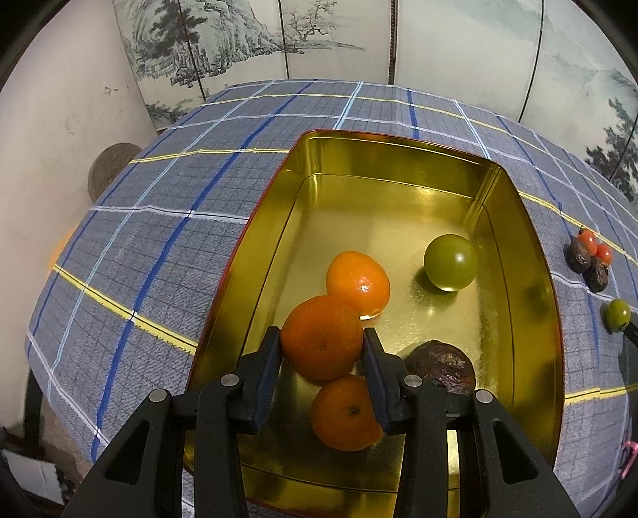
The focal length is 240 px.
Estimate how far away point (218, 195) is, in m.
0.215
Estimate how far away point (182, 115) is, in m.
1.059
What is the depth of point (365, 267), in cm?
12.6
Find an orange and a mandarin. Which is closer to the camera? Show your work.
Orange: at (344, 423), depth ≈ 8.9 cm
Mandarin: at (355, 277), depth ≈ 12.4 cm
Depths: 8.9 < 12.4
Closer to the camera: orange
